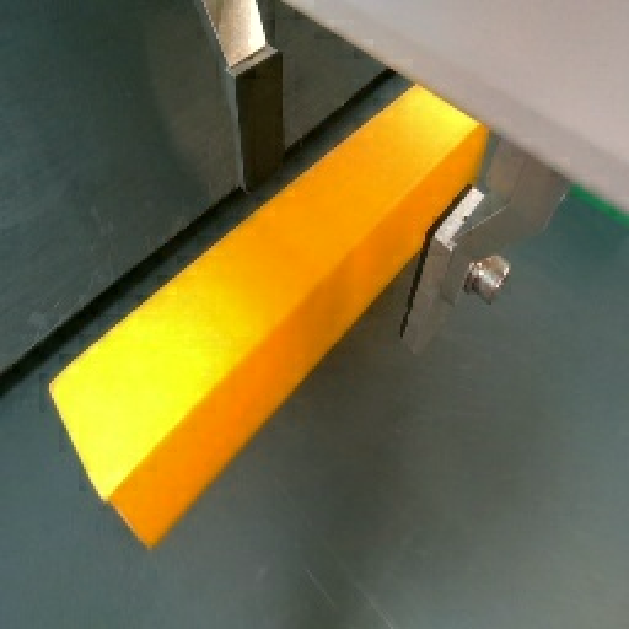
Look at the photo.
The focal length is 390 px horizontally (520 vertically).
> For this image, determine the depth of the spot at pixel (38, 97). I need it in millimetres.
It's roughly 154 millimetres from the lens.
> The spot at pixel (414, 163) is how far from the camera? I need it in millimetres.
Around 160 millimetres.
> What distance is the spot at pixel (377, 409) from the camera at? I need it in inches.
Close to 5.8 inches.
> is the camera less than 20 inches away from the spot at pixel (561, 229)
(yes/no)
Yes.
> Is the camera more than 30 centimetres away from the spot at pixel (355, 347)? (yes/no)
No.
